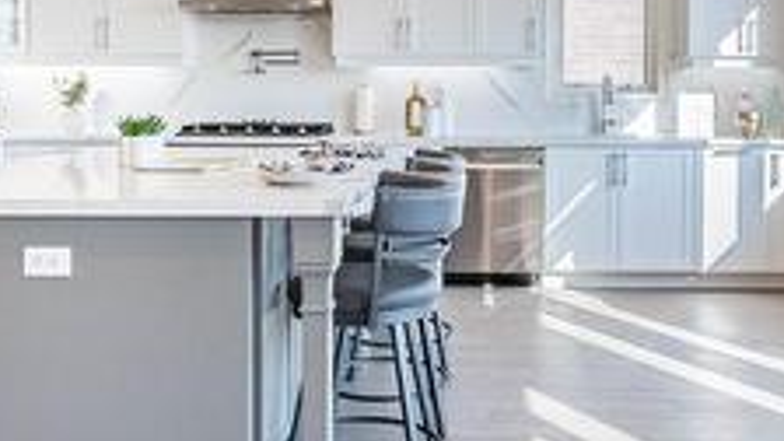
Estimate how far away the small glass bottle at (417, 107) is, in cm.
593.4
